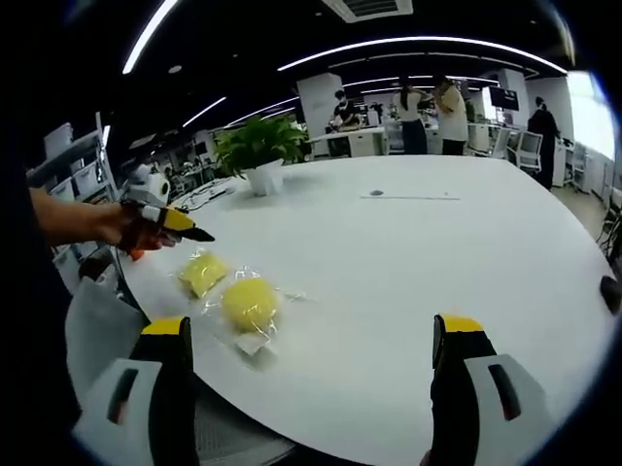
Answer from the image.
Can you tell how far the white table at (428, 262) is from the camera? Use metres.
0.296

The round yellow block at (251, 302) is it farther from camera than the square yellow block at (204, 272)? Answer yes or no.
No

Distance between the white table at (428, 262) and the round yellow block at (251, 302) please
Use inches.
11.0

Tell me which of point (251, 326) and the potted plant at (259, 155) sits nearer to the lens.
point (251, 326)

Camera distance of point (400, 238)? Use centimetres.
37.6

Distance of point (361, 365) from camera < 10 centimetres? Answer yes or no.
No

